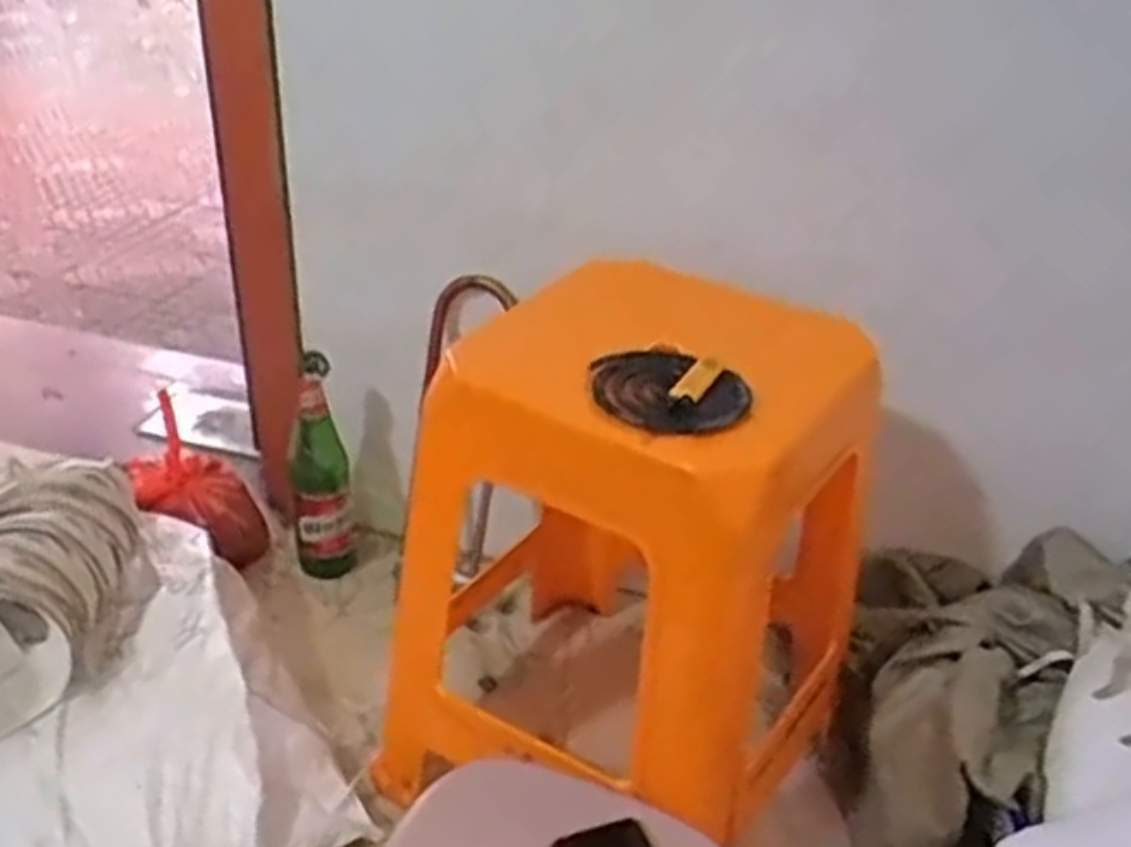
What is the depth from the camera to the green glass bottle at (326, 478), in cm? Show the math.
Edge pixels: (310, 350), (328, 579)
Real size parallel to the image plane ≈ 27.4 cm
Size in pixels = sqrt((328 - 310)^2 + (579 - 350)^2) = 230 px
Focal length ≈ 1120 px
Distance = focal length * real size / size in pixels = 1120 * 27.4 / 230 = 133.4 cm
